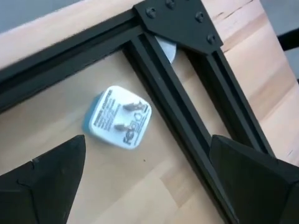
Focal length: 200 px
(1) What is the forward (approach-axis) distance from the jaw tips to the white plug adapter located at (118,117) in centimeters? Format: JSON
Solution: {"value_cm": 1.2}
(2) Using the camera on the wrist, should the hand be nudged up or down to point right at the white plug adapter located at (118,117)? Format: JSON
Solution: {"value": "up"}
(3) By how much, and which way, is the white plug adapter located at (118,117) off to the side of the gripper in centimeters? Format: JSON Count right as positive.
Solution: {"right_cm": -2.0}
